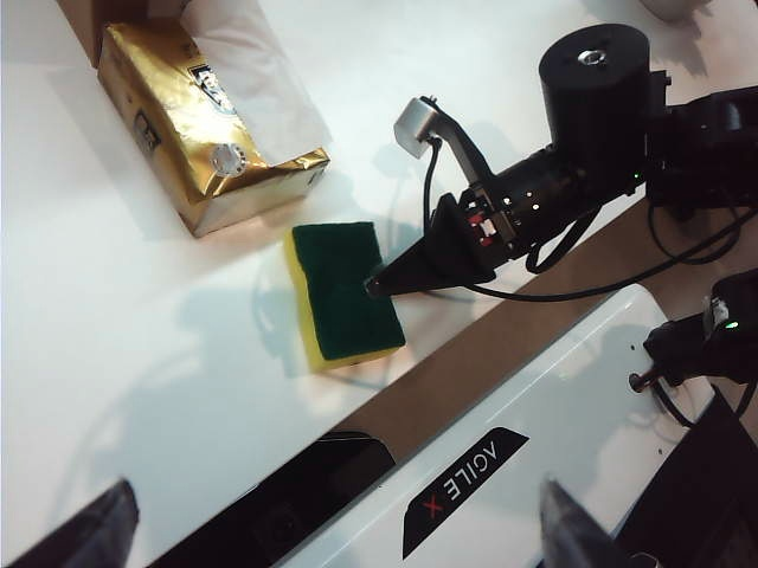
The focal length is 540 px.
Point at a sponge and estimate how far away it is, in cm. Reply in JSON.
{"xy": [348, 328], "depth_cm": 38.6}
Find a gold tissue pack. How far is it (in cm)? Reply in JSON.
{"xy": [161, 85], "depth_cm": 34.5}
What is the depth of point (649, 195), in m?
0.353
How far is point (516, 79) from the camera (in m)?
0.617
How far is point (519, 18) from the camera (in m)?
0.657
